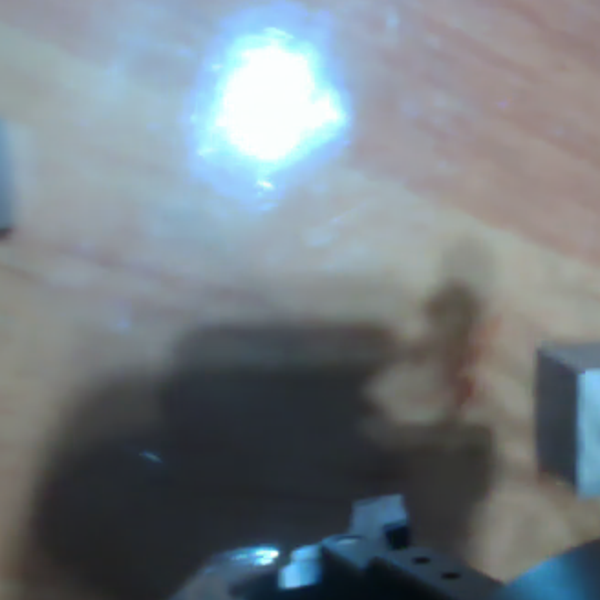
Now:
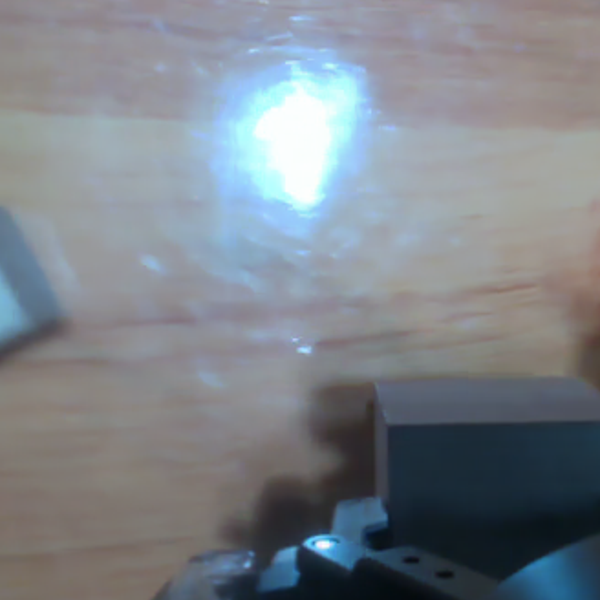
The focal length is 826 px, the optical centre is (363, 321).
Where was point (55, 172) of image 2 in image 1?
[49, 98]
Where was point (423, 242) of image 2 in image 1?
[345, 273]
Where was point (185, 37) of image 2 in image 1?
[206, 26]
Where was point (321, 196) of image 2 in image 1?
[273, 204]
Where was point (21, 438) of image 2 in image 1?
out of view
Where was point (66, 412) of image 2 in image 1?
out of view
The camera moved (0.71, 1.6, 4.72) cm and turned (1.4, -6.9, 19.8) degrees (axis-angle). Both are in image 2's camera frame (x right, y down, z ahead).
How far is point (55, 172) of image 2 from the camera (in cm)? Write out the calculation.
Same point in image 1: (49, 98)
Lens distortion: small
Corrected for the turn = (49, 98) rotated by (-1.4, 6.9, -19.8) degrees = (108, 225)
Shift in x = 108 - 55 = 53 px
Pixels from centre = 108 - 363 = -255 px
Depth = (focal length * move right - pixels from centre * move ahead) / shift = (826 * 0.71 - (-255) * 4.72) / 53 = (586.46 - (-1203.6)) / 53 = 1790.06 / 53 = 33.8 cm
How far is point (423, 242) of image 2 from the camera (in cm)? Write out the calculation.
Same point in image 1: (345, 273)
Lens distortion: small
Corrected for the turn = (345, 273) rotated by (-1.4, 6.9, -19.8) degrees = (431, 285)
Shift in y = 285 - 242 = 43 px
Pixels from centre = 285 - 321 = -36 px
Depth = (focal length * move down - pixels from centre * move ahead) / shift = (826 * 1.6 - (-36) * 4.72) / 43 = (1321.6 - (-169.92)) / 43 = 1491.52 / 43 = 34.7 cm
